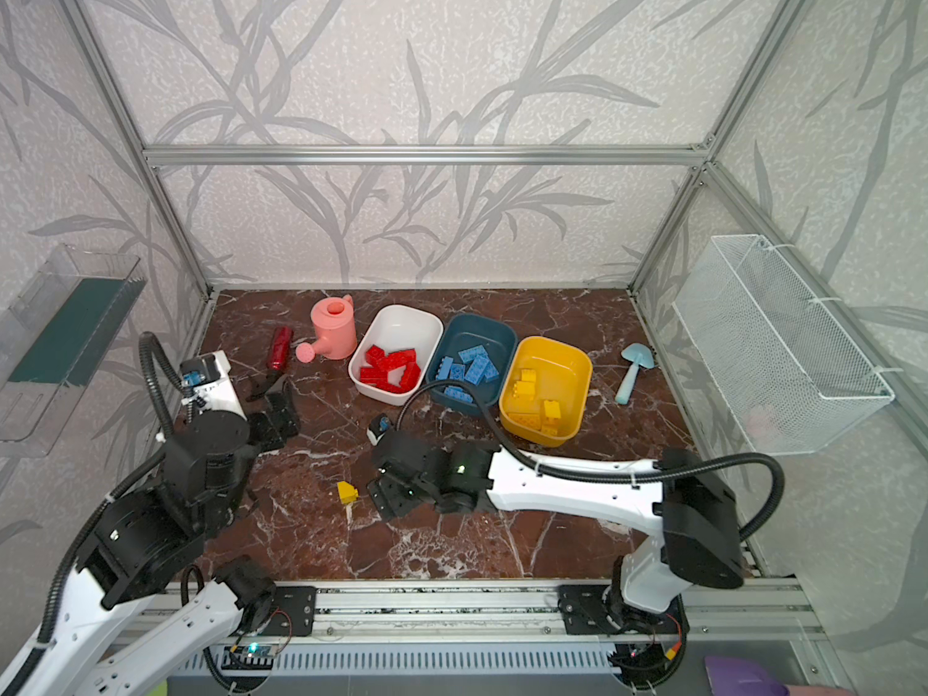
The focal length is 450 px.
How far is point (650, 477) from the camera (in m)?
0.458
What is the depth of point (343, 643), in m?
0.726
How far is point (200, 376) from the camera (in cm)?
50.2
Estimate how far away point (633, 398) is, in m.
1.003
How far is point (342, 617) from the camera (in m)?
0.747
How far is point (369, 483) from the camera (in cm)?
69.4
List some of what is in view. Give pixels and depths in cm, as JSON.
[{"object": "red square lego", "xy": [374, 355], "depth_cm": 104.0}, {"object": "pink watering can", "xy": [333, 317], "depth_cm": 101.2}]
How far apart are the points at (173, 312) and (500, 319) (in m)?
0.824
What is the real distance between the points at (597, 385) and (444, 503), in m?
0.620
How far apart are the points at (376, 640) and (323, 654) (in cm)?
8.5
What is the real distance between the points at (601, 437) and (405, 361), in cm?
44.7
